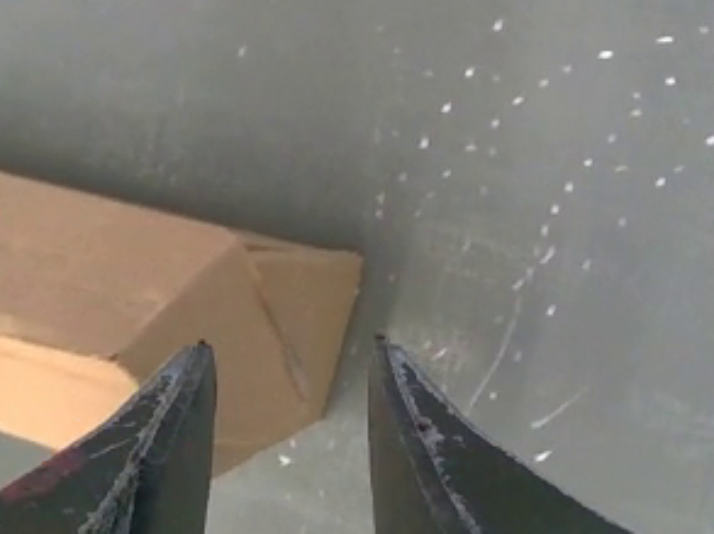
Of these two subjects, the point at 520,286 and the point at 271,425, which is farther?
the point at 520,286

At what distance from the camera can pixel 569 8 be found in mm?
267

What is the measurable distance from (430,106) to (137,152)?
94mm

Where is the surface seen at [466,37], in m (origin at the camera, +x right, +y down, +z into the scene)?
(0.031, -0.066, 0.274)

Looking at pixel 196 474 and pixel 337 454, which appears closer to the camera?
pixel 196 474

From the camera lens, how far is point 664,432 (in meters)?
0.26

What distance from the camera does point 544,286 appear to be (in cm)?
26.8

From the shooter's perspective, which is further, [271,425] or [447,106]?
[447,106]

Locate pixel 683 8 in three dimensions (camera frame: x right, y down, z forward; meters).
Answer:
(0.088, -0.070, 0.259)

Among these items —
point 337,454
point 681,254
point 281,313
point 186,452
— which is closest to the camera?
point 186,452

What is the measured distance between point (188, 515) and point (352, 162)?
0.586 feet

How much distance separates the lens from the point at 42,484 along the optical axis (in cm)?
9.1

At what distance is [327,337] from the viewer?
10.43 inches

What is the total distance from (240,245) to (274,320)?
0.105ft

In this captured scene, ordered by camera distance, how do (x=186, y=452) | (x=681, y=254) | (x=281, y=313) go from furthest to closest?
(x=681, y=254) > (x=281, y=313) > (x=186, y=452)

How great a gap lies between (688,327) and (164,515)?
0.649ft

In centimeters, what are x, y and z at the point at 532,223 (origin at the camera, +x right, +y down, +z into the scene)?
(4.9, -1.2, 26.9)

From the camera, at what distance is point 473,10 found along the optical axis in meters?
0.27

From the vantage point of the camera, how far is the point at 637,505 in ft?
0.86

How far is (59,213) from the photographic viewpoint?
0.658 feet

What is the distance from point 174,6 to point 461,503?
0.24 metres

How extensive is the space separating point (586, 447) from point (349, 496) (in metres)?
0.07

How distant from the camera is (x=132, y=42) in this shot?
30.0cm
